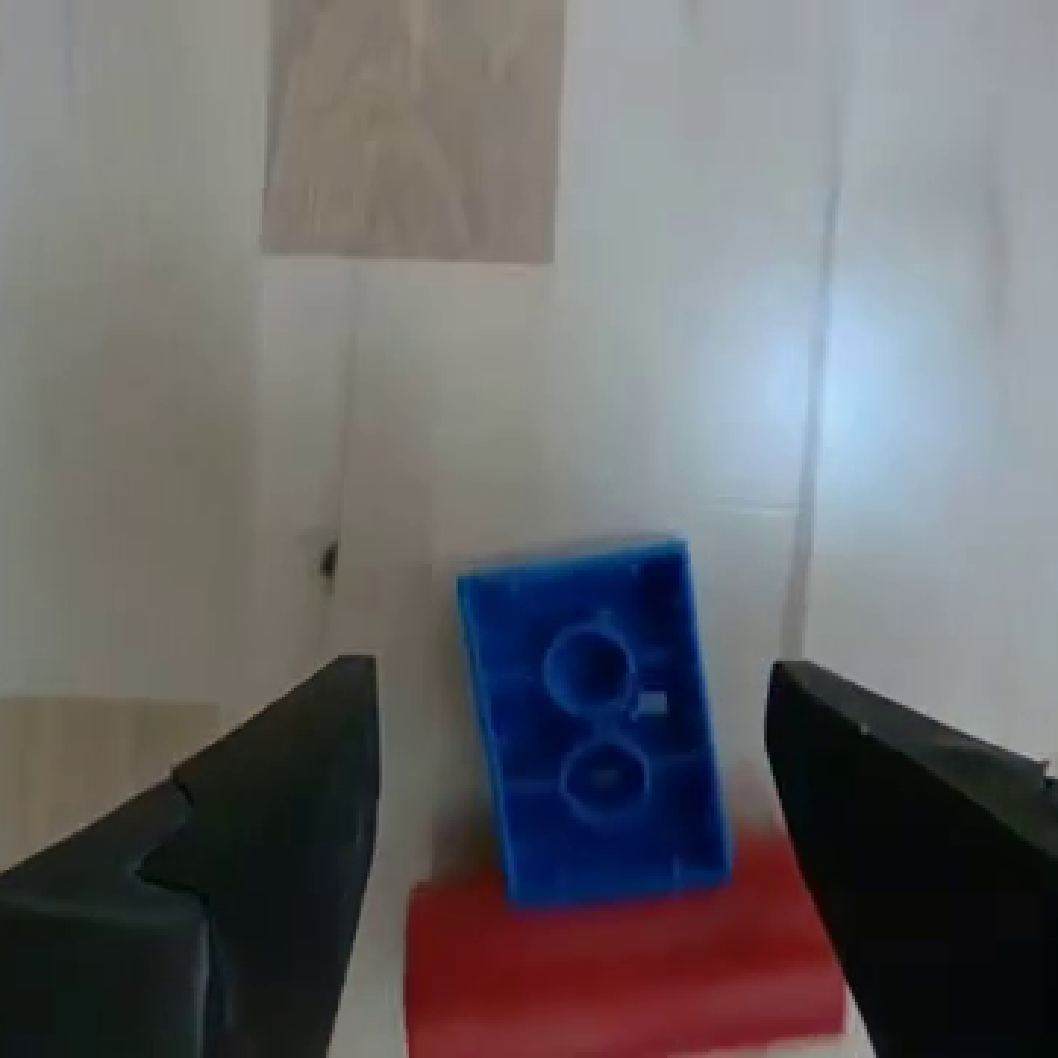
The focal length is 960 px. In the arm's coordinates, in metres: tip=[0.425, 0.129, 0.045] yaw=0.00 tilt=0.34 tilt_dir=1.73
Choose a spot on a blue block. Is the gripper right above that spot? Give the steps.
Blue block: pixel (580, 621)
Spot straight below the gripper: (578, 663)
Gap right in the picture ≈ 0.000 m
Gap up in the picture ≈ 0.006 m
Picture right, in the arm's axes = (cos(yaw), sin(yaw)) = (cos(0.00), sin(0.00)) = (1.000, 0.000)
Picture up, in the arm's axes = (-sin(yaw), cos(yaw)) = (0.000, 1.000)
Move = gap right × picture right + gap up × picture up = 0.000 × (1.000, 0.000) + 0.006 × (0.000, 1.000) = (0.000, 0.006) m
Target = tip + move = (0.425, 0.129) + (0.000, 0.006) = (0.425, 0.135) m
Length of the move = √(0.000² + 0.006²) = 0.006 m
Lined up (within 0.02 m)? 0.006 < 0.02, so yes
